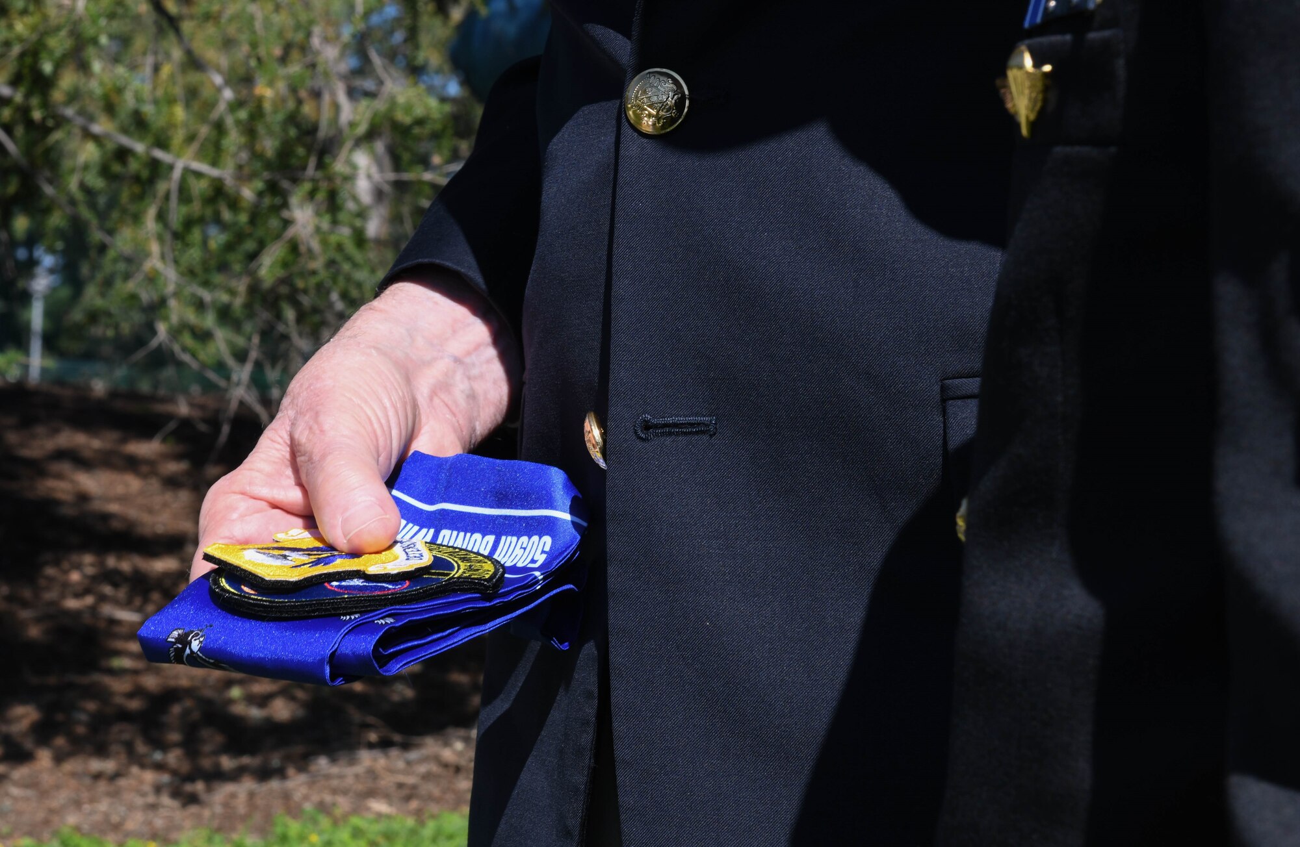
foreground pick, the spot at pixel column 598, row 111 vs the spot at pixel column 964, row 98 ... the spot at pixel column 964, row 98
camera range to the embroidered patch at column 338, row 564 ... 0.513 metres
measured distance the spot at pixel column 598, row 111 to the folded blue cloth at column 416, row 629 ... 0.174 metres
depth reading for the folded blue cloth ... 0.504 metres
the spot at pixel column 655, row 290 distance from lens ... 0.510 metres
